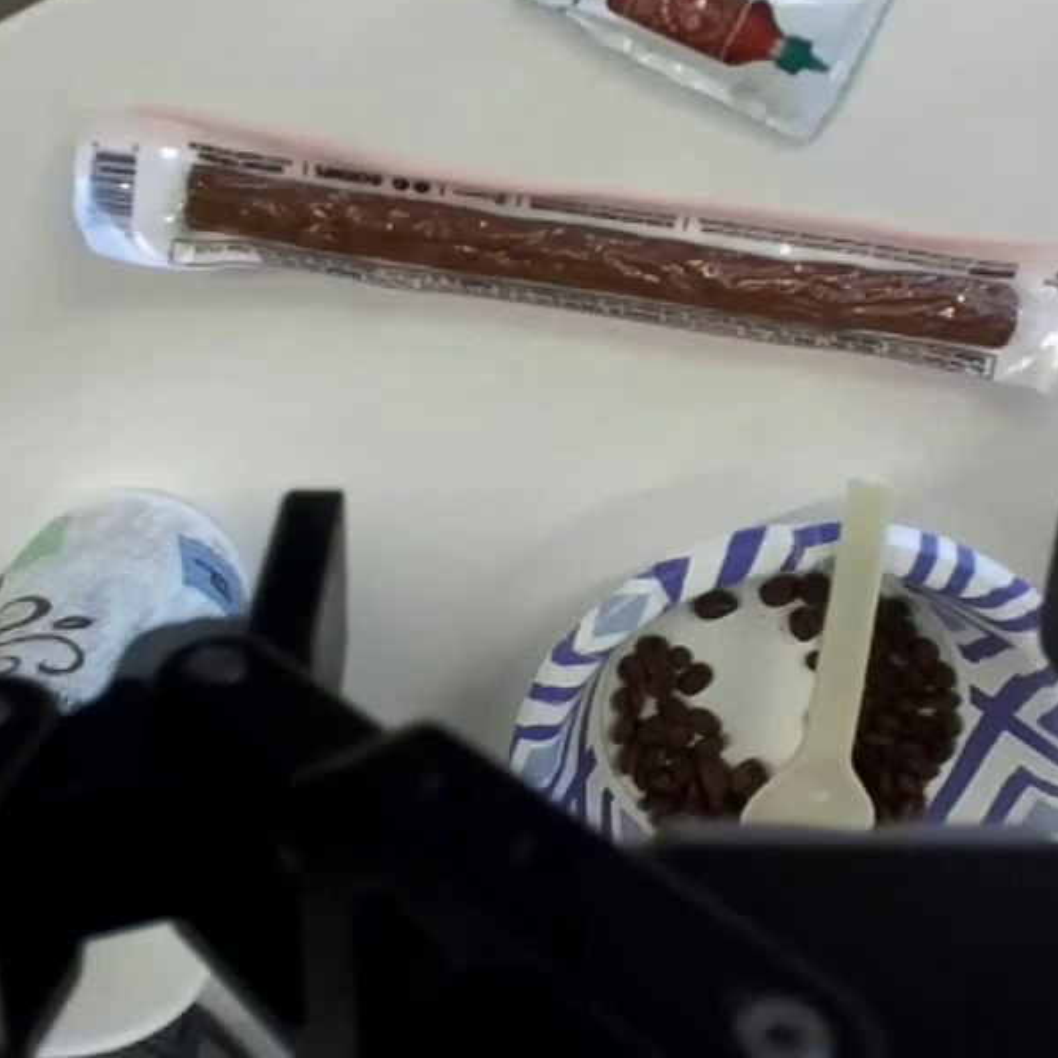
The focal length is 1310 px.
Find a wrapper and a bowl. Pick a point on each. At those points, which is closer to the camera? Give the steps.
Wrapper: at (196, 196), depth ≈ 29.6 cm
Bowl: at (1012, 779), depth ≈ 34.7 cm
Compare the depths: 29.6 < 34.7
Answer: wrapper
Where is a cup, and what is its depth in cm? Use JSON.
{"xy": [125, 570], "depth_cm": 30.2}
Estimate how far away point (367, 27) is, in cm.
29.4
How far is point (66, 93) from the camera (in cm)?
30.0
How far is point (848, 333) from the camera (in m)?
0.31
